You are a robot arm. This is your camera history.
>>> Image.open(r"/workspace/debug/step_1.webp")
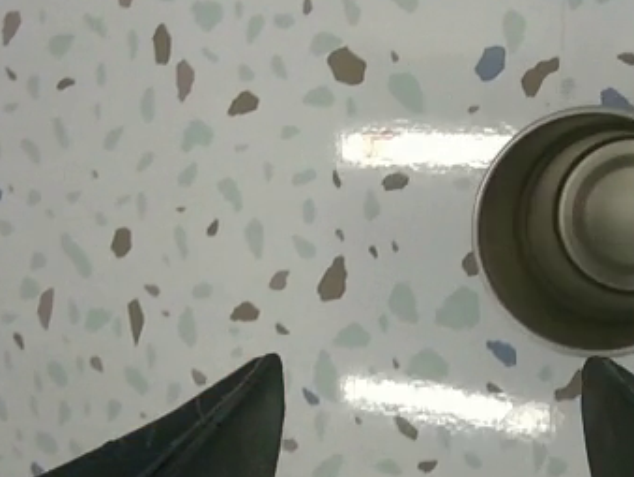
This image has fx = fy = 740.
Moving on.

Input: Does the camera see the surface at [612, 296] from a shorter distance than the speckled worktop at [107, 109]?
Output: yes
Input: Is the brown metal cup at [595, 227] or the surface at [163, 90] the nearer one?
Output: the brown metal cup at [595, 227]
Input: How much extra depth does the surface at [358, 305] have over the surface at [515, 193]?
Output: 11.0 cm
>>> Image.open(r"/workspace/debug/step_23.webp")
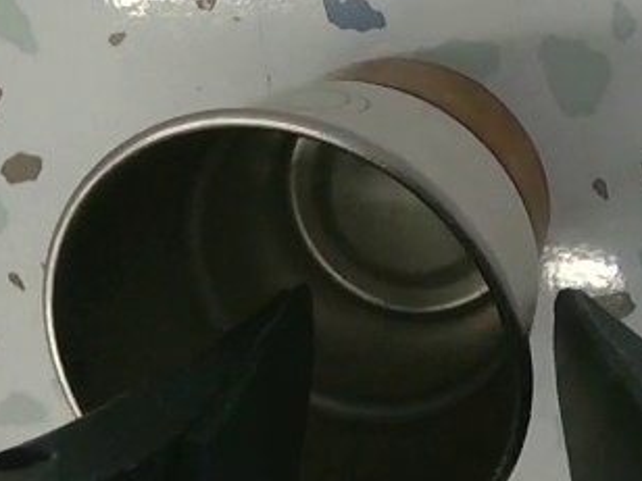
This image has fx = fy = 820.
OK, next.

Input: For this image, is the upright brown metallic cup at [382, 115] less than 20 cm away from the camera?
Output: yes
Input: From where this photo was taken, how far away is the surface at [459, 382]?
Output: 16.9 cm
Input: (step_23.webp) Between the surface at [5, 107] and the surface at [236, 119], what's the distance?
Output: 13.8 cm
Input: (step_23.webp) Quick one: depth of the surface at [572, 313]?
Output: 12.5 cm
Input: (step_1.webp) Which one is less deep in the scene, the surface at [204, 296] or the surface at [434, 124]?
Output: the surface at [434, 124]
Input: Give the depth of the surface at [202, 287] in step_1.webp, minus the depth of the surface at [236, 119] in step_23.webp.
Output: 29.8 cm
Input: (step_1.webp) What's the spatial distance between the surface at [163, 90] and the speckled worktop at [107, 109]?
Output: 4.2 cm
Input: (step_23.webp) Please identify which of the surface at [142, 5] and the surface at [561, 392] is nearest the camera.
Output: the surface at [561, 392]
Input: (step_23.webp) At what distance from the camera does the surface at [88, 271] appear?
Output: 14.0 cm
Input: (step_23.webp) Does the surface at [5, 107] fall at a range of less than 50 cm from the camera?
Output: yes
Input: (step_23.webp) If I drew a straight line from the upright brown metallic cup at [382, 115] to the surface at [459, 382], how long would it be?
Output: 6.9 cm
